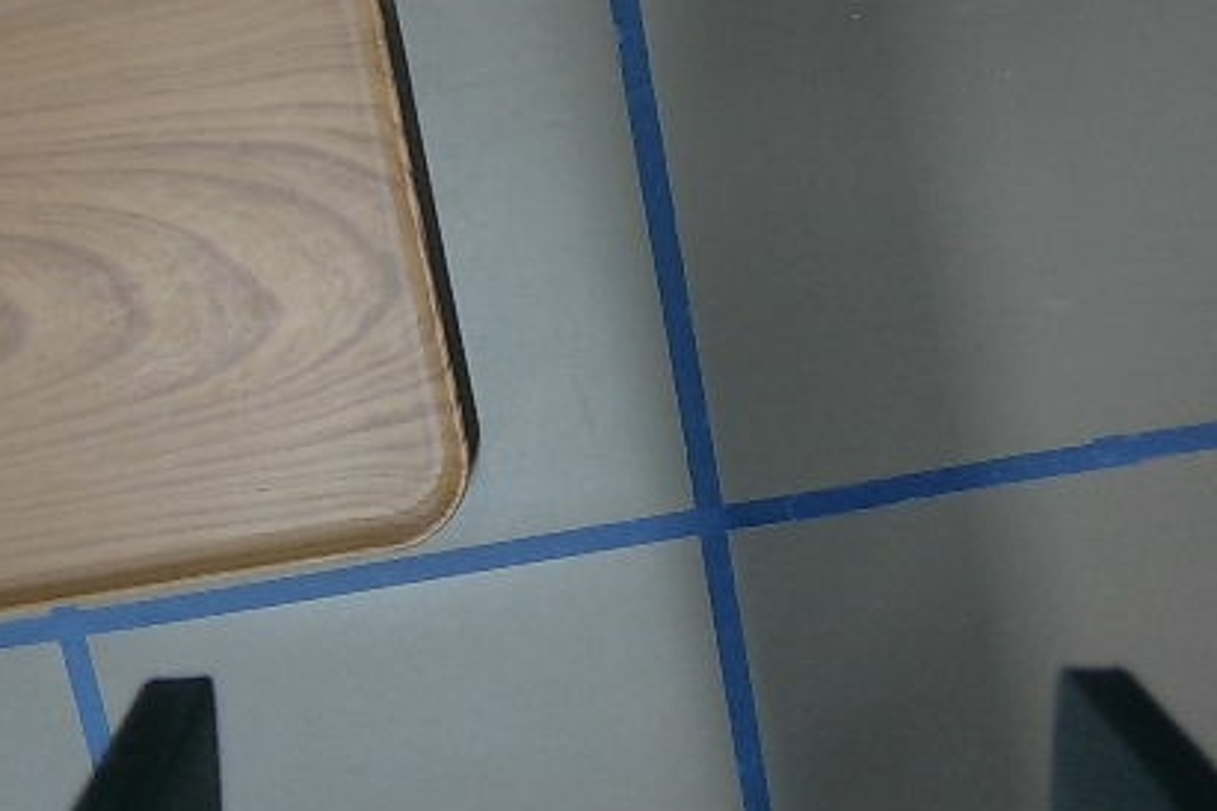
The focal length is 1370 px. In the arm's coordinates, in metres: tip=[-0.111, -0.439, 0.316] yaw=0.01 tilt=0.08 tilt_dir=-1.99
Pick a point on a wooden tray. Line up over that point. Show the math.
Wooden tray: pixel (16, 291)
Where the gripper would land: (586, 214)
Offset right in the picture: about -0.202 m
Offset up in the picture: about -0.026 m
Picture right, in the arm's axes = (cos(yaw), sin(yaw)) = (cos(0.01), sin(0.01)) = (1.000, 0.010)
Picture up, in the arm's axes = (-sin(yaw), cos(yaw)) = (-0.010, 1.000)
Move = offset right * picture right + offset up * picture up = -0.202 * (1.000, 0.010) + (-0.026) * (-0.010, 1.000) = (-0.202, -0.028) m
New position = tip + move = (-0.111, -0.439) + (-0.202, -0.028) = (-0.313, -0.467) m
Distance to move = sqrt((-0.202)^2 + (-0.028)^2) = 0.204 m
Lined up before moving (within 0.02 m)? 0.204 >= 0.02, so no
